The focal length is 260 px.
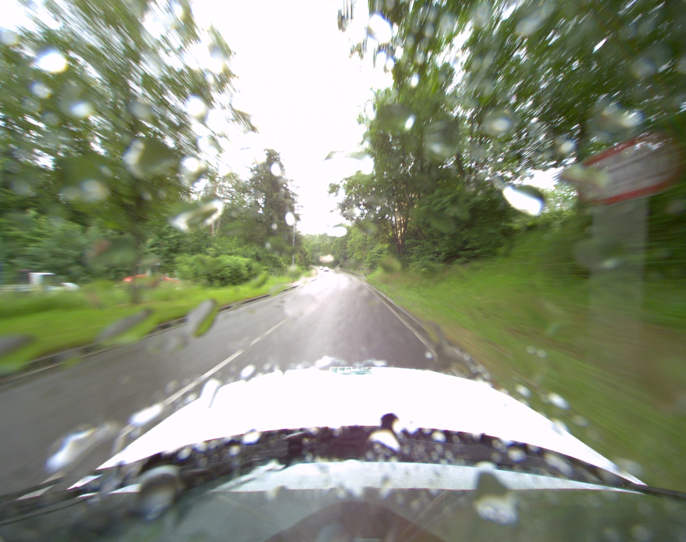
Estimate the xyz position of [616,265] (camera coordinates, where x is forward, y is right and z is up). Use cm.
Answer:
(668, 700, 12)

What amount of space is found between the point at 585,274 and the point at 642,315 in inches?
135

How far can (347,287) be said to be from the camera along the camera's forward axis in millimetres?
21986

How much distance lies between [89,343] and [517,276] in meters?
13.1

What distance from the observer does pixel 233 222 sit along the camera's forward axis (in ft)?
171

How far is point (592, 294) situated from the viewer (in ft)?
22.2

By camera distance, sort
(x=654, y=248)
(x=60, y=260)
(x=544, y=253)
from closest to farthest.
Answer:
(x=654, y=248) → (x=544, y=253) → (x=60, y=260)

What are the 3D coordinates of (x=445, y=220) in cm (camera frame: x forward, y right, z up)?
(1614, 614, 303)

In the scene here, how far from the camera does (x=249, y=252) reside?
122ft

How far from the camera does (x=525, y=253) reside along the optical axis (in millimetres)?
12232

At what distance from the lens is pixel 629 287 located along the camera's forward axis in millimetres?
6147

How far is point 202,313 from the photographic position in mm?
8873

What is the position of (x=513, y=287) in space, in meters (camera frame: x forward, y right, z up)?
(9.37, 6.05, -0.65)

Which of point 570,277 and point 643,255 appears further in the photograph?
point 570,277

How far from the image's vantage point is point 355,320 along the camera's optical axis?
767cm

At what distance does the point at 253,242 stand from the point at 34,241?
25.1 metres

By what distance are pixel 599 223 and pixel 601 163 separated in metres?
6.85

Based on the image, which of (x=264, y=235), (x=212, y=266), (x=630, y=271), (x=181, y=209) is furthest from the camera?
(x=264, y=235)

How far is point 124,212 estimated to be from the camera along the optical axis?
1007cm

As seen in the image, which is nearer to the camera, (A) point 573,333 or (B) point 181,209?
(A) point 573,333

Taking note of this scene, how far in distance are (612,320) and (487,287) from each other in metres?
5.41

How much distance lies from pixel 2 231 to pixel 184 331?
33427 mm

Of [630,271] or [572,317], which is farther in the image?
[630,271]
